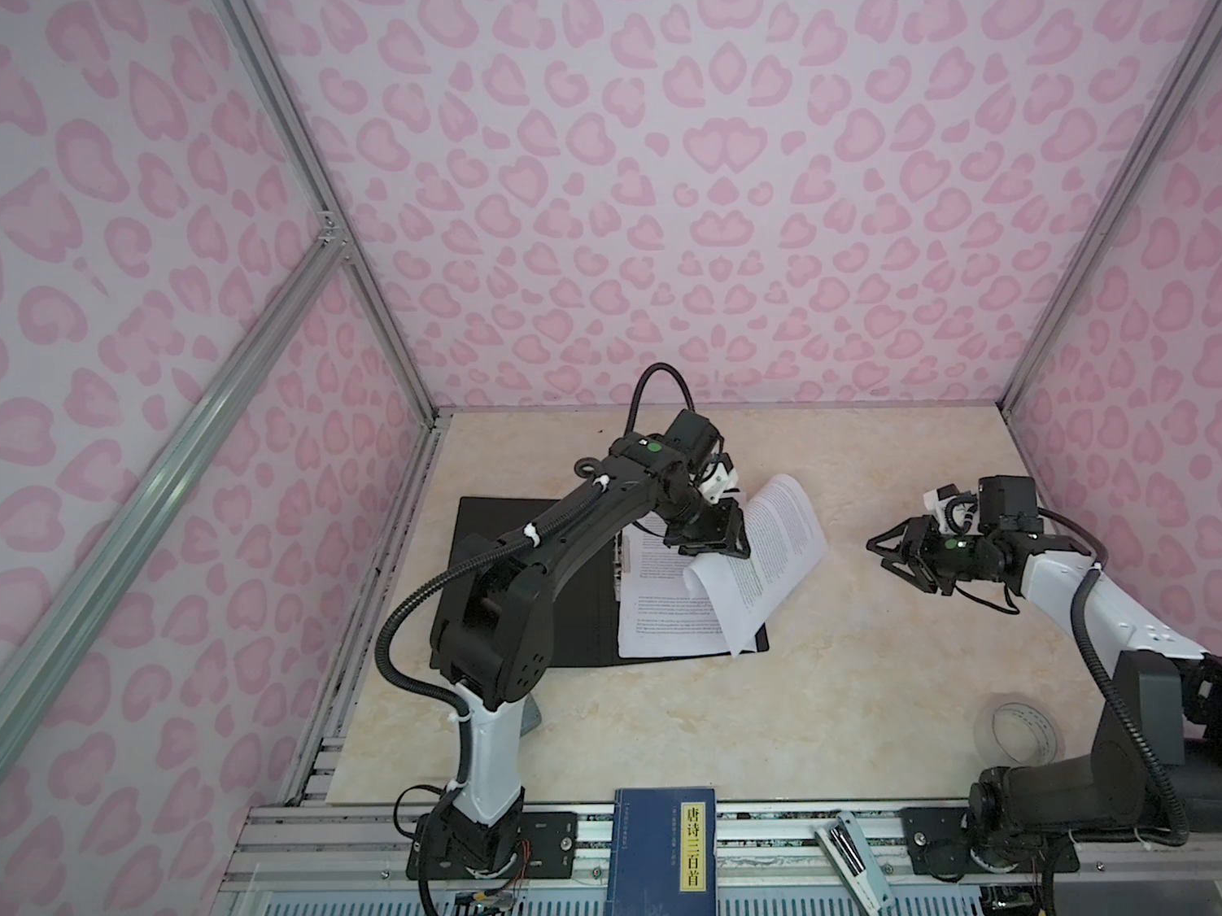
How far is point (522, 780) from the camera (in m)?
0.802
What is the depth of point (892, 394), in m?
1.257
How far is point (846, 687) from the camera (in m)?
0.879
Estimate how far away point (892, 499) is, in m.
1.096
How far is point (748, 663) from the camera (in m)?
0.896
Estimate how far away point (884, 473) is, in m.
1.122
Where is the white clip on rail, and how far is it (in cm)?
(843, 832), 73.7 cm
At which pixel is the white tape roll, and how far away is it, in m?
(1017, 732), 0.834 m
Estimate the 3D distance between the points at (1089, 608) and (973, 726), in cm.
38.3
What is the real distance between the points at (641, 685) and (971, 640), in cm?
50.3
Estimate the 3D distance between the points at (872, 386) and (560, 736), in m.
0.858
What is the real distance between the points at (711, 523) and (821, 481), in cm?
40.1
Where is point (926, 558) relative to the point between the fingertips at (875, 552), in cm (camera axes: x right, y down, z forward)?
3.5, -0.8, -10.0
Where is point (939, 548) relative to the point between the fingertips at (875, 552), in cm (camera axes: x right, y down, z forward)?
5.3, -2.0, -9.8
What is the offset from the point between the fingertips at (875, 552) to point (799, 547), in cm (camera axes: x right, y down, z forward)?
-9.7, 0.2, 7.1
